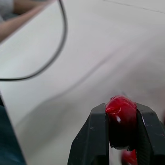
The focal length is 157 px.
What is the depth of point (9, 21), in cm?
66.0
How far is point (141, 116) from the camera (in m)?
0.073
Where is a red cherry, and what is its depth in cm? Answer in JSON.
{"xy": [121, 113], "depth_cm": 7.8}
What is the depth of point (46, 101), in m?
0.300
